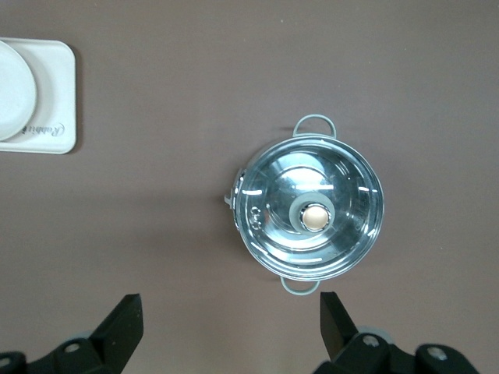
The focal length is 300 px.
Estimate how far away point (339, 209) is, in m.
0.565
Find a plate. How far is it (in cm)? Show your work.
Position in the image: (18, 86)
Endpoints: (18, 54), (18, 132)
Apparent size = 132 - 54 = 78 px
True size ≈ 15.3 cm
Depth = focal length · true size / apparent size = 300 · 15.3 / 78 = 58.8 cm
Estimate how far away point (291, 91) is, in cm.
60.1
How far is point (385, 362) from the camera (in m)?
0.095
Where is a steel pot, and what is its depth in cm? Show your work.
Position in the image: (306, 199)
Endpoints: (250, 252), (367, 161)
Apparent size = √((367 - 250)² + (252 - 161)²) = 148 px
True size ≈ 24.2 cm
Depth = focal length · true size / apparent size = 300 · 24.2 / 148 = 49.1 cm
